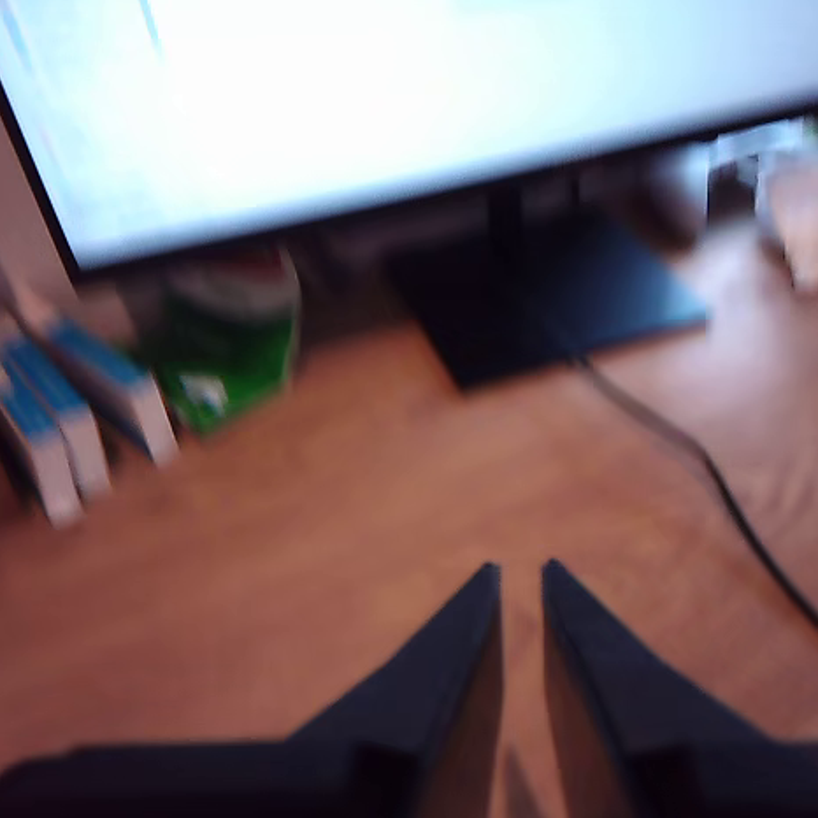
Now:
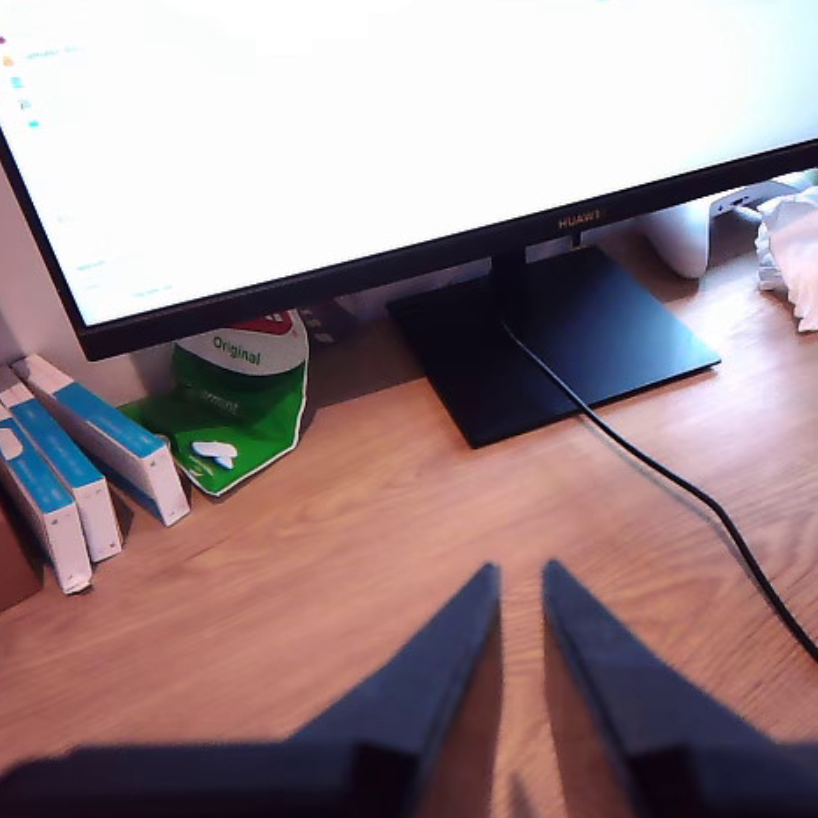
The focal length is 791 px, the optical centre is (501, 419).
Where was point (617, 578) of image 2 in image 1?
[601, 518]
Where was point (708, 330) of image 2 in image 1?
[703, 285]
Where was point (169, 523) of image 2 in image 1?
[156, 456]
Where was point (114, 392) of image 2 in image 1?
[106, 333]
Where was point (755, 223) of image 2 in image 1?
[754, 184]
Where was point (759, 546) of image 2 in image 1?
[744, 490]
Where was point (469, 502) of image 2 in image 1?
[458, 445]
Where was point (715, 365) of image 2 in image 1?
[709, 319]
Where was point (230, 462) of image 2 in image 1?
[219, 400]
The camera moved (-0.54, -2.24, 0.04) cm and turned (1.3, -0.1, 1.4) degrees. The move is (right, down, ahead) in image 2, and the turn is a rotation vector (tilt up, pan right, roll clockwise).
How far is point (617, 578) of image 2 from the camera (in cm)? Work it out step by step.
In image 1: (601, 518)
Lens distortion: small
Without the rotation = (601, 518) rotated by (-1.3, 0.1, -1.4) degrees = (605, 534)
Disparity in y = 534 - 578 = -44 px
Pixels from centre = 534 - 419 = 115 px
Depth = (focal length × move down - pixels from centre × move ahead) / disparity = (791 × (-2.24) - 115 × 0.04) / (-44) = (-1771.84 - 4.6) / (-44) = -1776.44 / (-44) = 40.4 cm
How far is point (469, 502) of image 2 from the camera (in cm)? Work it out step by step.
In image 1: (458, 445)
Lens distortion: small
Without the rotation = (458, 445) rotated by (-1.3, 0.1, -1.4) degrees = (460, 464)
Disparity in y = 464 - 502 = -38 px
Pixels from centre = 464 - 419 = 45 px
Depth = (focal length × move down - pixels from centre × move ahead) / disparity = (791 × (-2.24) - 45 × 0.04) / (-38) = (-1771.84 - 1.8) / (-38) = -1773.64 / (-38) = 46.7 cm
